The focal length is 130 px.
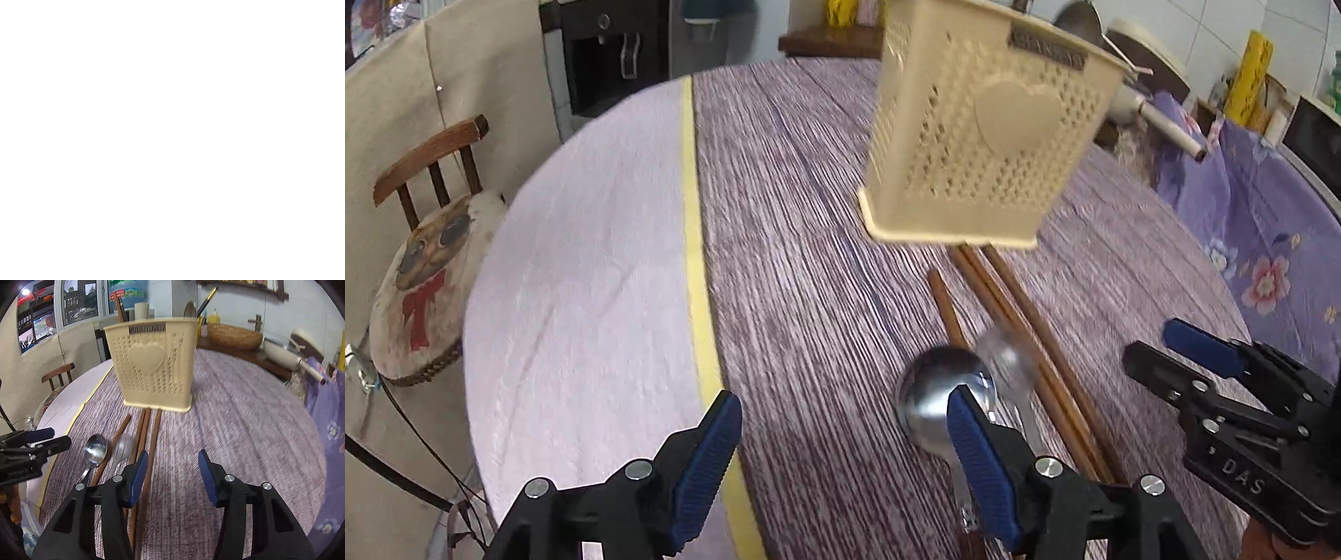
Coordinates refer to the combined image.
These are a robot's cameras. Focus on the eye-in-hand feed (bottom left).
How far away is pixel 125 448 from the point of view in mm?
163

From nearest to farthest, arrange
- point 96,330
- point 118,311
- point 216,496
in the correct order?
point 216,496 < point 118,311 < point 96,330

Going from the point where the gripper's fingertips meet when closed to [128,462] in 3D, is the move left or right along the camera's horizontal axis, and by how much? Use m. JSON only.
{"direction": "left", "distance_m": 0.059}

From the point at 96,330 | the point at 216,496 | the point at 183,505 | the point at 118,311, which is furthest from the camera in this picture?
the point at 96,330

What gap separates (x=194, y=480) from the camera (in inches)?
5.68

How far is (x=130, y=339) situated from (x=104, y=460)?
173 mm

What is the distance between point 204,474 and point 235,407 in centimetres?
19.1

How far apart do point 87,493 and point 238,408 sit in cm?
26.7

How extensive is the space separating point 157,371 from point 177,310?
2.837 ft

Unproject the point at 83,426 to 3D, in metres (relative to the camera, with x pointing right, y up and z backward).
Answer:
(-0.167, -0.014, -0.209)

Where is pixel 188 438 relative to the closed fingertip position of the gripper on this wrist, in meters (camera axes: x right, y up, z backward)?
(0.022, 0.009, -0.063)

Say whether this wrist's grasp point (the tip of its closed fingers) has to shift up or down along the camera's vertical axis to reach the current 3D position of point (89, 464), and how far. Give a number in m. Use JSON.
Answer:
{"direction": "down", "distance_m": 0.027}

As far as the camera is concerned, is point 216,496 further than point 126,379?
No

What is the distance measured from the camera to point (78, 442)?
0.599 ft

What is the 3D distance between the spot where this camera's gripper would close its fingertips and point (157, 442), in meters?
0.062

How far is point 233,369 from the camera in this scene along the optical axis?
0.387m

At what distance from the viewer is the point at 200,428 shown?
205 millimetres

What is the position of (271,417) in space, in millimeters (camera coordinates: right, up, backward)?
(205, 3, -220)

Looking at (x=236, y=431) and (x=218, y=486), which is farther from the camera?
(x=236, y=431)

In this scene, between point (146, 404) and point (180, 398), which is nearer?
point (180, 398)

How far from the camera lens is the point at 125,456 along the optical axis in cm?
16.0

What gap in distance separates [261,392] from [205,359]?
245 mm

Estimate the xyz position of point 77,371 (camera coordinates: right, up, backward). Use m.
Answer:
(-0.706, 0.355, -0.750)

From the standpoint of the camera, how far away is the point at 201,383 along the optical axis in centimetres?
31.0

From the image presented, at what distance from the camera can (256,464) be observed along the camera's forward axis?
0.152 metres

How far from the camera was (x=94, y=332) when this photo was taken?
725mm

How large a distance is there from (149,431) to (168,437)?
32mm
